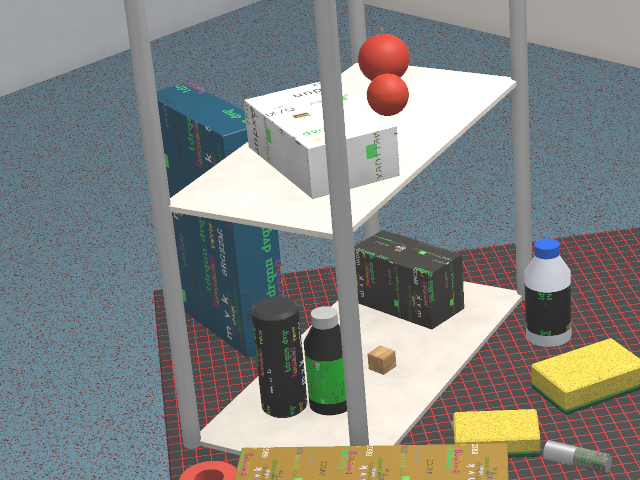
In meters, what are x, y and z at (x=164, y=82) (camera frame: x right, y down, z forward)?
(-0.509, -0.515, 5.354)

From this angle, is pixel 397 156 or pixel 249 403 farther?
pixel 249 403

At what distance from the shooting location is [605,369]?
1.86m

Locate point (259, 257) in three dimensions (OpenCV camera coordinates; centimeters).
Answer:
(-7.3, 2.1, 196.8)

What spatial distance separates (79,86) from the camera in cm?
538.2

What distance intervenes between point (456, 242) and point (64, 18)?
75.73 inches

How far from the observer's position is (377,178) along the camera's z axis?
1724 mm

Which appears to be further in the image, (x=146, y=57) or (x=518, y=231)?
(x=518, y=231)

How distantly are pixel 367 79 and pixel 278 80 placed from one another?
330.7 cm

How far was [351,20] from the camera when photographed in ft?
6.68

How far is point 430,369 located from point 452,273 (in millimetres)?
146

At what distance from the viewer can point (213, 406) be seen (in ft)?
6.28

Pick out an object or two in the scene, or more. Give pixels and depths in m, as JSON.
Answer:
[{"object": "battery", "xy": [577, 456], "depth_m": 1.736}, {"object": "block", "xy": [381, 360], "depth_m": 1.929}]

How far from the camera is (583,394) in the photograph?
1839 mm

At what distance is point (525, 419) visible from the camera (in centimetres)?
179.4

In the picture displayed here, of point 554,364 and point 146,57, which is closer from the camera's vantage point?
point 146,57

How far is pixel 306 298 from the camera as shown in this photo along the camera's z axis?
7.015 ft

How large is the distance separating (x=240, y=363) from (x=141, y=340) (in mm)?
1838
